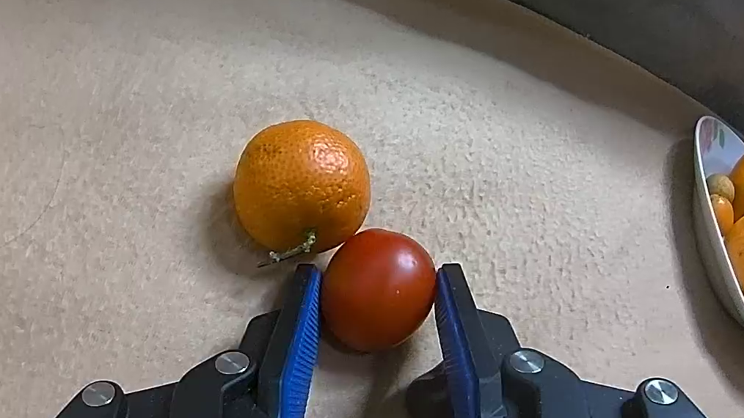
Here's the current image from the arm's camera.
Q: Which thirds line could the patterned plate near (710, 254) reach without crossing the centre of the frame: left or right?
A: right
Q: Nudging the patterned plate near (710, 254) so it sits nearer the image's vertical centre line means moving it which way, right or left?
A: left
